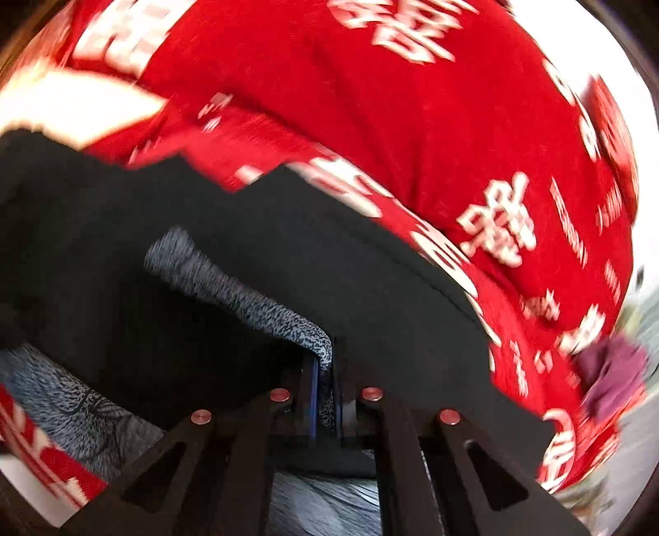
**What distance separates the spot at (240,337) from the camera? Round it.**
About 5 inches.

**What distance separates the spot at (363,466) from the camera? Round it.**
About 4 inches.

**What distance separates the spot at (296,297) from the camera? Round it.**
About 6 inches.

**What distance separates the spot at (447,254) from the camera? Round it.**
About 15 inches.

